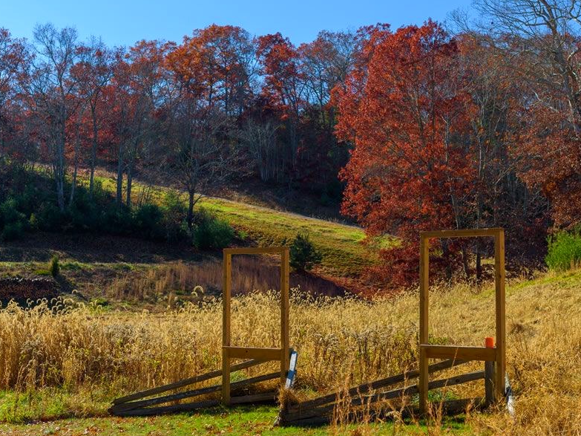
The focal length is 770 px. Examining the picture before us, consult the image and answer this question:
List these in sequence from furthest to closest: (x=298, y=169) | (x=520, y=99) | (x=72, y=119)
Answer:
1. (x=298, y=169)
2. (x=72, y=119)
3. (x=520, y=99)

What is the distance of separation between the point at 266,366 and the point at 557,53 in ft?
62.2

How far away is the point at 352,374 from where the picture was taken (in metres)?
11.5

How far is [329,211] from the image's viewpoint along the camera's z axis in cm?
5416

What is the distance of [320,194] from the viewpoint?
56.4m

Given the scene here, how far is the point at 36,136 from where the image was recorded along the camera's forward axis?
151ft

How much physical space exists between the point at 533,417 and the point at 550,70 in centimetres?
2361

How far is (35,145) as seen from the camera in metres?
47.9

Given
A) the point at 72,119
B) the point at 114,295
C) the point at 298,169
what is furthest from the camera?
the point at 298,169

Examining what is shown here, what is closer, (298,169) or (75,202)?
(75,202)

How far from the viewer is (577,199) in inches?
1058

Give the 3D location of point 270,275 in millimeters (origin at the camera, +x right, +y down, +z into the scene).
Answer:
(-879, 2511, 34236)

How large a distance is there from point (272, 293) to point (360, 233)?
992 inches

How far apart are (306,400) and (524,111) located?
27509mm

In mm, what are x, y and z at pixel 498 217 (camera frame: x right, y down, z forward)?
(8535, -33, 31687)

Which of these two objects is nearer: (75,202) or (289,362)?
(289,362)

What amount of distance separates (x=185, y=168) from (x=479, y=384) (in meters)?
35.3

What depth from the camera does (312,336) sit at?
12.5m

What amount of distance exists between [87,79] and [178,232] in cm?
1086

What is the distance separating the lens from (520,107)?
34.9 m

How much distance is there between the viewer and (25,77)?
148ft

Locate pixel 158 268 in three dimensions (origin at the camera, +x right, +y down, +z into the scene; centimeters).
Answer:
(-560, 213, 3305)

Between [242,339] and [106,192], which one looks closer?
[242,339]
